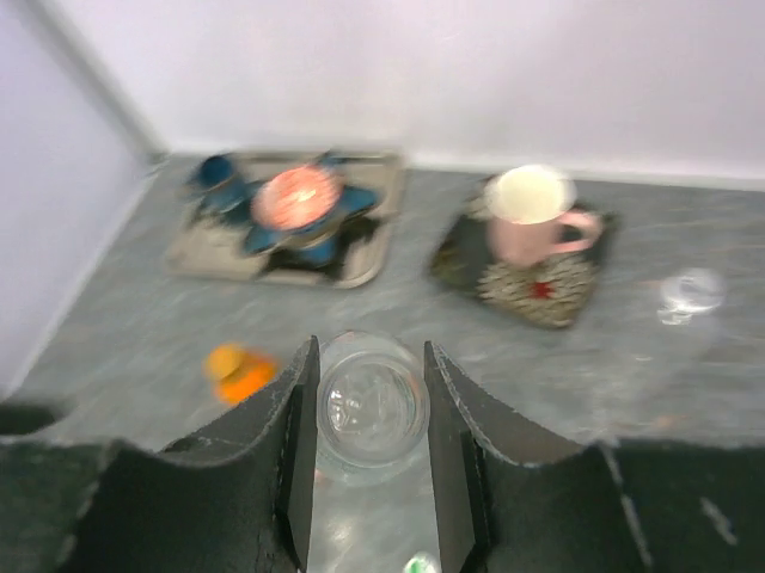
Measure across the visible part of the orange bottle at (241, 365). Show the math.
True size ≈ 6.1 cm
Edge pixels: (214, 385), (259, 353)
Apparent size = √((259 − 214)² + (385 − 353)²) = 55 px
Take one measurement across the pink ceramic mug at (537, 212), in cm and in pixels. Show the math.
True size ≈ 11.0 cm
Edge pixels: (523, 166), (551, 255)
Apparent size = √((551 − 523)² + (255 − 166)²) = 93 px
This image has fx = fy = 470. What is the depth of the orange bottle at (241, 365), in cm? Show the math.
Distance from the camera = focal length × true size / apparent size = 470 × 6.1 / 55 = 52.1 cm
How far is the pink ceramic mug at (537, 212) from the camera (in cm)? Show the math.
Distance from the camera = focal length × true size / apparent size = 470 × 11.0 / 93 = 55.6 cm
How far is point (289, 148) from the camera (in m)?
0.826
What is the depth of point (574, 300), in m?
0.550
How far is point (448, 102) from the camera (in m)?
0.659
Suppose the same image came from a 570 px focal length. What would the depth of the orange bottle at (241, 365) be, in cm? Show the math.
Distance from the camera = focal length × true size / apparent size = 570 × 6.1 / 55 = 63.2 cm
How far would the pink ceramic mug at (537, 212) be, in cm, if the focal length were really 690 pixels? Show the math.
Distance from the camera = focal length × true size / apparent size = 690 × 11.0 / 93 = 81.6 cm
